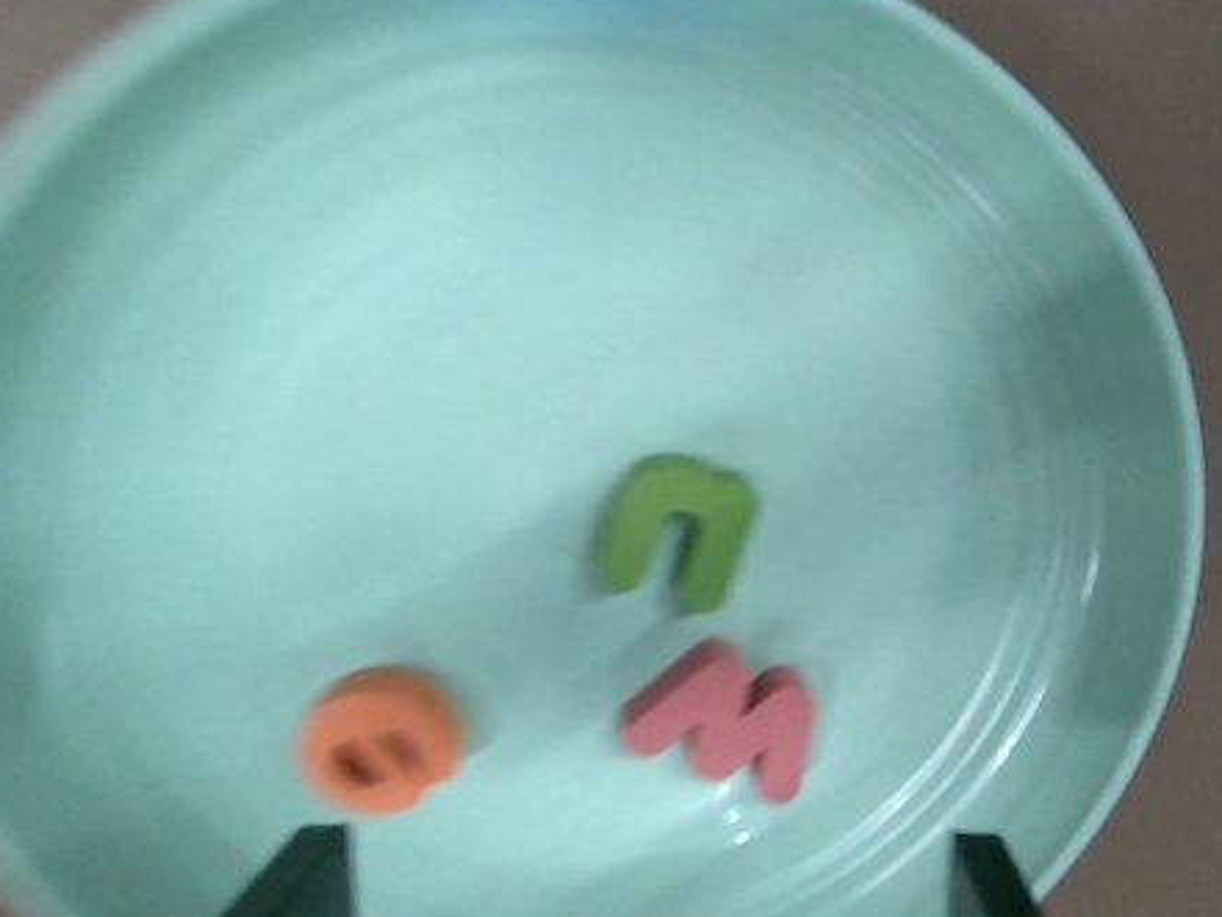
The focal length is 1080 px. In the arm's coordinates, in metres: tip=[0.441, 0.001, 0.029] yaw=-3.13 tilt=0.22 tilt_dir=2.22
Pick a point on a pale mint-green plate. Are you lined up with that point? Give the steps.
Pale mint-green plate: pixel (1001, 247)
Going straight down, the gripper lands at: (644, 749)
Gap right in the picture ≈ 0.058 m
Gap up in the picture ≈ 0.089 m
Picture right, in the arm's axes = (cos(yaw), sin(yaw)) = (cos(-3.13), sin(-3.13)) = (-1.000, -0.012)
Picture up, in the arm's axes = (-sin(yaw), cos(yaw)) = (0.012, -1.000)
Move = gap right × picture right + gap up × picture up = 0.058 × (-1.000, -0.012) + 0.089 × (0.012, -1.000) = (-0.057, -0.090) m
Target = tip + move = (0.441, 0.001) + (-0.057, -0.090) = (0.384, -0.089) m
Length of the move = √((-0.057)² + (-0.090)²) = 0.107 m
Lined up (within 0.02 m)? 0.107 ≥ 0.02, so no
